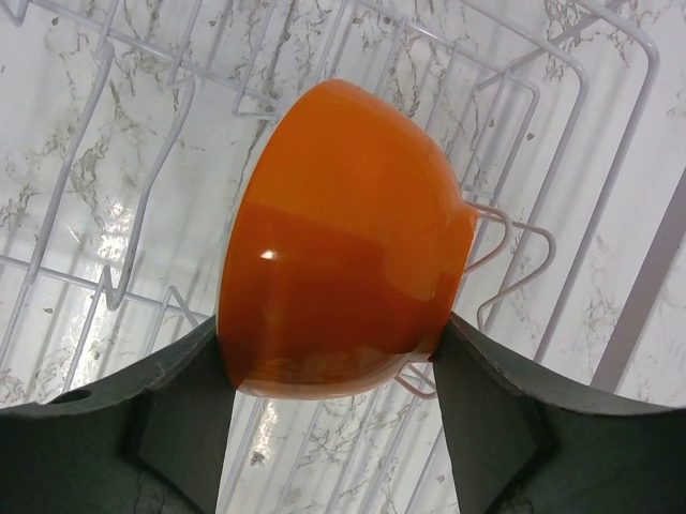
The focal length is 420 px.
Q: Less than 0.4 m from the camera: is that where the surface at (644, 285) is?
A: Yes
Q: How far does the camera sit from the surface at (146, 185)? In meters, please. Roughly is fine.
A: 0.21 m from the camera.
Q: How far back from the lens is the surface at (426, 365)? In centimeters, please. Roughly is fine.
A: Depth: 25 cm.
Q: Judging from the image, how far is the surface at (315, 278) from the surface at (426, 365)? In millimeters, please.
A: I'd say 166 mm.
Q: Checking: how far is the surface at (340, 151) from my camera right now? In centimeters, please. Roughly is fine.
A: About 11 cm.
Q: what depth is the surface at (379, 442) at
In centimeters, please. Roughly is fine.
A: It's 26 cm away.
